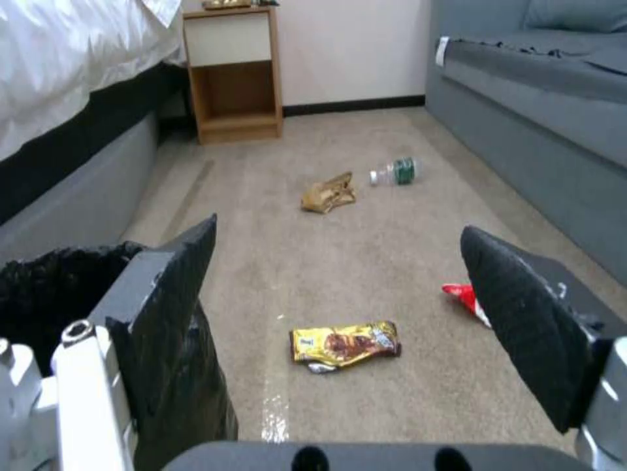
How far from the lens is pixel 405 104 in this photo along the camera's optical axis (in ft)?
6.08

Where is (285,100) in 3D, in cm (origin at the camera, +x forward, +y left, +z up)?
(181.2, 15.1, 56.8)

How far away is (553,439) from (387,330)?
0.893ft

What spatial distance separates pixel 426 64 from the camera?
69.51 inches

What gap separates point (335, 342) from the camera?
60.4cm

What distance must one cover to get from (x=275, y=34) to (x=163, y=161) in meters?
0.70

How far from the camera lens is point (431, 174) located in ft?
3.78

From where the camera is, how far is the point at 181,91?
1715mm

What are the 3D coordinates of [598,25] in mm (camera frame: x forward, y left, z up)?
(1120, -1016, 554)

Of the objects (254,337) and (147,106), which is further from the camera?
(147,106)

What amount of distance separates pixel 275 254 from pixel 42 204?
0.51 metres

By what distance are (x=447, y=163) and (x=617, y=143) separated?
0.59 metres

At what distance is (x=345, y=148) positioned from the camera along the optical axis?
4.601 ft

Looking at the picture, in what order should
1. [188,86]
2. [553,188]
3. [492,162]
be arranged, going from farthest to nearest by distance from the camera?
[188,86]
[492,162]
[553,188]

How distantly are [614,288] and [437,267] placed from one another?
1.170 ft

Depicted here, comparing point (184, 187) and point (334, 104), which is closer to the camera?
point (184, 187)

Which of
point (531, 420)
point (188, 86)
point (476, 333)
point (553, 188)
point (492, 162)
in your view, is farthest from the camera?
point (188, 86)

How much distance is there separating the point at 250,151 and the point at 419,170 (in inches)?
28.93

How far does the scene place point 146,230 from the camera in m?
0.97

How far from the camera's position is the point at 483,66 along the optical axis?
1.11 meters

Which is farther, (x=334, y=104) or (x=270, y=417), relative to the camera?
(x=334, y=104)

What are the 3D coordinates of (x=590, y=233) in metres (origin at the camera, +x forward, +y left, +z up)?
(0.726, -0.641, 0.000)

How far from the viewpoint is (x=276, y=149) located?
1441 millimetres
